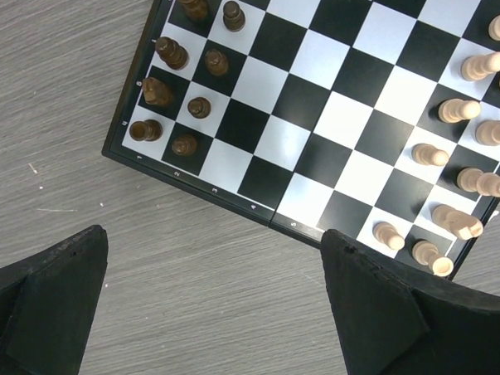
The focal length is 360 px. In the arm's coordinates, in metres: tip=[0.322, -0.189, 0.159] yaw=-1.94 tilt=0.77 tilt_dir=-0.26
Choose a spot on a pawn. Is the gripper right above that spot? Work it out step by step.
Pawn: pixel (457, 110)
Spot straight below the gripper: (231, 197)
Error right in the image ≈ 0.147 m
Error up in the image ≈ 0.061 m
Image right, in the arm's axes = (cos(yaw), sin(yaw)) = (cos(-1.94), sin(-1.94)) = (-0.361, -0.933)
Image up, in the arm's axes = (-sin(yaw), cos(yaw)) = (0.933, -0.361)
Move = error right · image right + error up · image up = 0.147 · (-0.361, -0.933) + 0.061 · (0.933, -0.361) = (0.004, -0.159) m
Target = tip + move = (0.322, -0.189) + (0.004, -0.159) = (0.326, -0.348) m
Length of the move = √(0.004² + (-0.159)²) = 0.159 m
Lined up (within 0.02 m)? 0.159 ≥ 0.02, so no
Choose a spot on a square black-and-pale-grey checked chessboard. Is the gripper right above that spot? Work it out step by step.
Square black-and-pale-grey checked chessboard: pixel (347, 59)
Spot straight below the gripper: (231, 197)
Error right in the image ≈ 0.080 m
Error up in the image ≈ 0.098 m
Image right, in the arm's axes = (cos(yaw), sin(yaw)) = (cos(-1.94), sin(-1.94)) = (-0.361, -0.933)
Image up, in the arm's axes = (-sin(yaw), cos(yaw)) = (0.933, -0.361)
Move = error right · image right + error up · image up = 0.080 · (-0.361, -0.933) + 0.098 · (0.933, -0.361) = (0.063, -0.110) m
Target = tip + move = (0.322, -0.189) + (0.063, -0.110) = (0.385, -0.299) m
Length of the move = √(0.063² + (-0.110)²) = 0.127 m
Lined up (within 0.02 m)? 0.127 ≥ 0.02, so no
